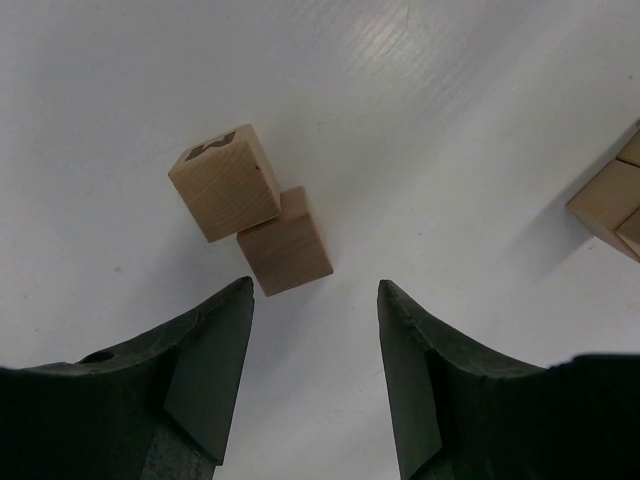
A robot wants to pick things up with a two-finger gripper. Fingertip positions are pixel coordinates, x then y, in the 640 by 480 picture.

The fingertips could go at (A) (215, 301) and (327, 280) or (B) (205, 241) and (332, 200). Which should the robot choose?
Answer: B

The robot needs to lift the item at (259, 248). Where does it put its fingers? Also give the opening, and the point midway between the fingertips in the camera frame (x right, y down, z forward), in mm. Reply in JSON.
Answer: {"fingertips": [[195, 233], [327, 173]], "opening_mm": 61, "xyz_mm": [-28, -14, 164]}

